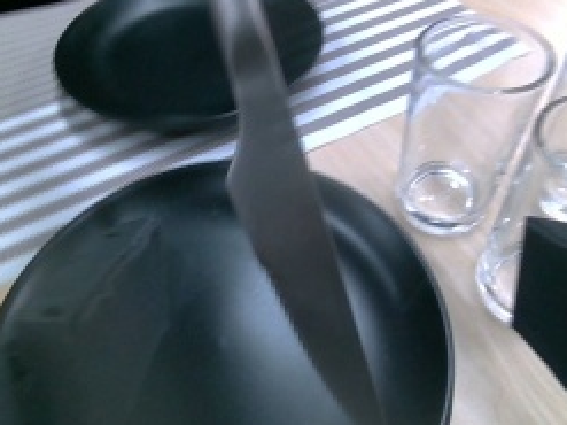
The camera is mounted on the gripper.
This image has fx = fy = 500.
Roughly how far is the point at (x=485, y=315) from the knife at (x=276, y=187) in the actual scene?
18.6 centimeters
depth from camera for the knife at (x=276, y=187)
12.4 centimeters
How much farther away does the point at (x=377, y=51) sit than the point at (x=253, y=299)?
15.4 centimeters
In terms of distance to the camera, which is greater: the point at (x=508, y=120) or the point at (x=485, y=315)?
the point at (x=485, y=315)
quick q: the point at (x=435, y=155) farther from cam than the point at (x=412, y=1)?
no
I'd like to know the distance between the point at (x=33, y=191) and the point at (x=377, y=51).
28.5 centimeters
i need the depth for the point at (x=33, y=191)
33.8 centimeters
